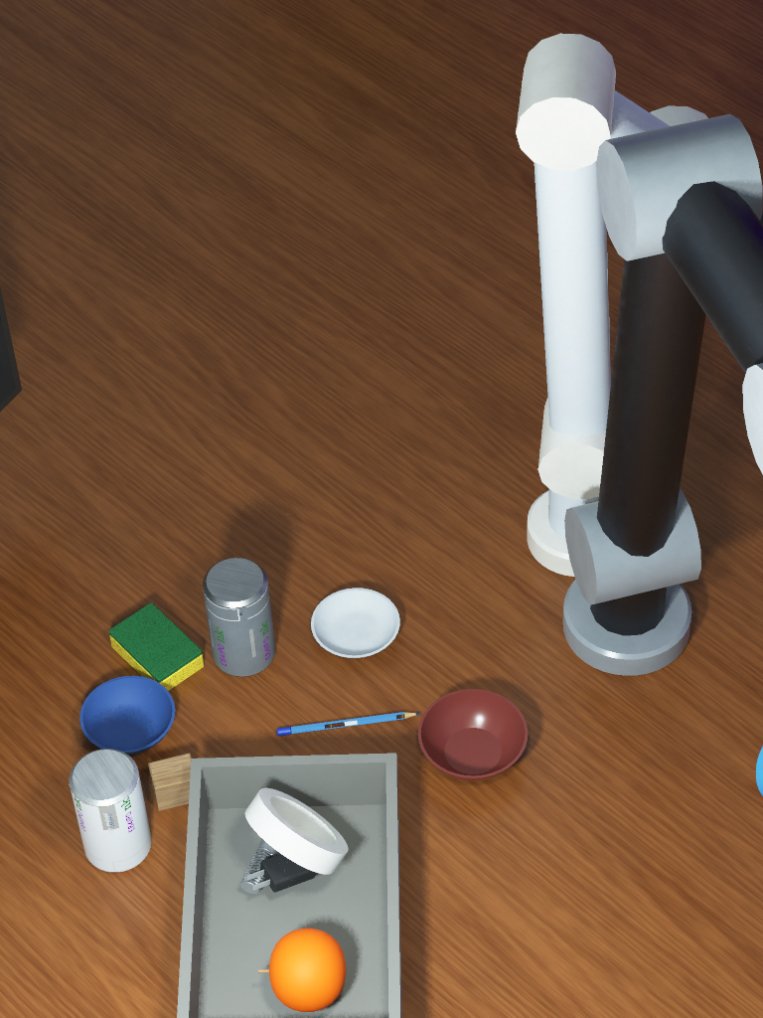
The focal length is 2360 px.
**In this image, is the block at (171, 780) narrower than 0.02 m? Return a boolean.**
false

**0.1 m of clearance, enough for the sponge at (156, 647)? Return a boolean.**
true

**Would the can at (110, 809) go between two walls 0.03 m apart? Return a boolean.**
false

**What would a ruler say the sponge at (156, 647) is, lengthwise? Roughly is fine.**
around 0.1 m

